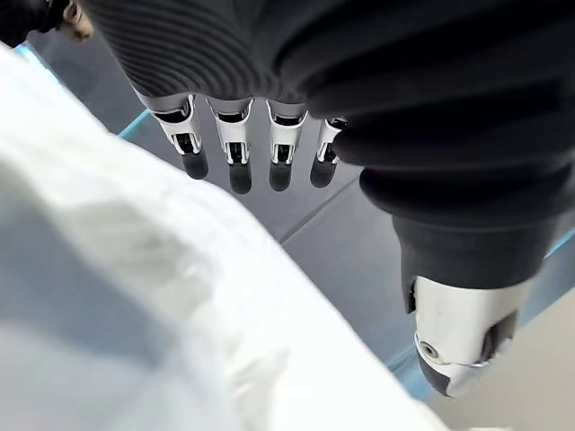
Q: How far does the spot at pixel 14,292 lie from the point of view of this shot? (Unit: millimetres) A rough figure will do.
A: 83 millimeters
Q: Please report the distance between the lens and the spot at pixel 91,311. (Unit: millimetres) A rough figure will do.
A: 92 millimeters
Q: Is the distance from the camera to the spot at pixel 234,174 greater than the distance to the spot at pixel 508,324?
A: yes
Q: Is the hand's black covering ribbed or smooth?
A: Ribbed
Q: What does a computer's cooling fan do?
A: Moves heat away from components
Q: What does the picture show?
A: A robot hand with black ribbed covering and silver and black fingers is above a grey surface, with blurry white material in the foreground.
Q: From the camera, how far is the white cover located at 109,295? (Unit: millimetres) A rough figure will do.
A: 98 millimeters
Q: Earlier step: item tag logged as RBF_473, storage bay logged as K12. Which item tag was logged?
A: RBF_473
